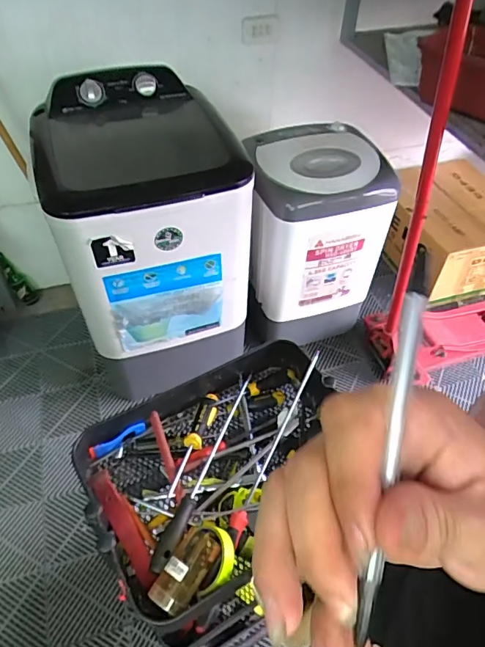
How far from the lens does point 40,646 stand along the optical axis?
117.2 centimetres

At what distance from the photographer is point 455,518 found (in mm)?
159

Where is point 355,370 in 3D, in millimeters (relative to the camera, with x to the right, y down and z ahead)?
(420, 175, 1718)

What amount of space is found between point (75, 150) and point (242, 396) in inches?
35.52

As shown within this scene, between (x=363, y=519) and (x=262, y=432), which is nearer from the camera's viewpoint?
(x=363, y=519)

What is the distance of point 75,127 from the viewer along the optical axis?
49.61 inches

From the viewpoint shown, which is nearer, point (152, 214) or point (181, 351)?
point (152, 214)

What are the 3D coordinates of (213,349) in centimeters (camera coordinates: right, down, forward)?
(-9.5, 8.6, 152.4)

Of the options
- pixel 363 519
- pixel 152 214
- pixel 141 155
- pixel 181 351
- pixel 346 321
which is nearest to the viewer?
pixel 363 519

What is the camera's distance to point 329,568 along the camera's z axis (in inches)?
6.10

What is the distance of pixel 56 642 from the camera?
1179mm

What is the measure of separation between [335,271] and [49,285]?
3.957 ft

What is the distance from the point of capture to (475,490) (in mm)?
175

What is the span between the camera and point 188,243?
3.773 ft

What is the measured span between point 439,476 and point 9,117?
1.701 m

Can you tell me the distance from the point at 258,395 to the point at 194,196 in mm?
498

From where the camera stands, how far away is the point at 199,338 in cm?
144.0

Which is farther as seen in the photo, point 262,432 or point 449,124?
point 449,124

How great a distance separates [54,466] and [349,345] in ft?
3.650

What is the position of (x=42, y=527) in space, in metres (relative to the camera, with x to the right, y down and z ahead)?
(-0.583, 0.596, 1.354)

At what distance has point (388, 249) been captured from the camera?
193.9 centimetres

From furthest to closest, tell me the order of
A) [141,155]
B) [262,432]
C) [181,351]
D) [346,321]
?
1. [346,321]
2. [181,351]
3. [141,155]
4. [262,432]

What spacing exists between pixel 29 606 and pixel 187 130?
4.292ft
